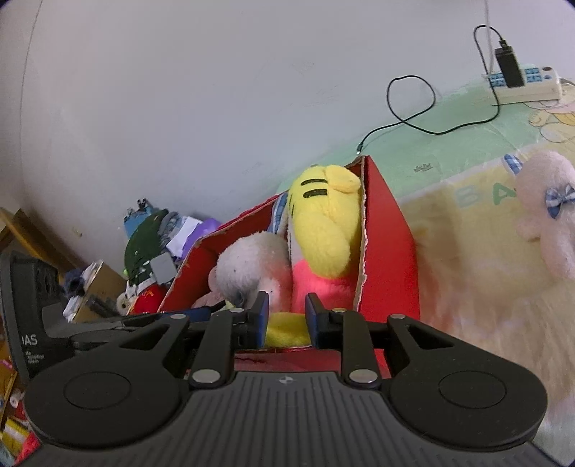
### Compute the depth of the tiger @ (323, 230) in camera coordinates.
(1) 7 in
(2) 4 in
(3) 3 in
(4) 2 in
1

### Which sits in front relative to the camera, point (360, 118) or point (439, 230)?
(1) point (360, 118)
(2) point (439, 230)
2

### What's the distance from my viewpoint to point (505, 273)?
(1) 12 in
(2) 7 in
2

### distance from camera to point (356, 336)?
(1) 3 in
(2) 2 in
1

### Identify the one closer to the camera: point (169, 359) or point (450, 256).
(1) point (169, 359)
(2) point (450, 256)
1

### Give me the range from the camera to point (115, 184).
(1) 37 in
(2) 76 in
1

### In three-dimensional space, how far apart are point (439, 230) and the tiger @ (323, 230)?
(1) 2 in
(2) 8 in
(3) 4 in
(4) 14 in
2

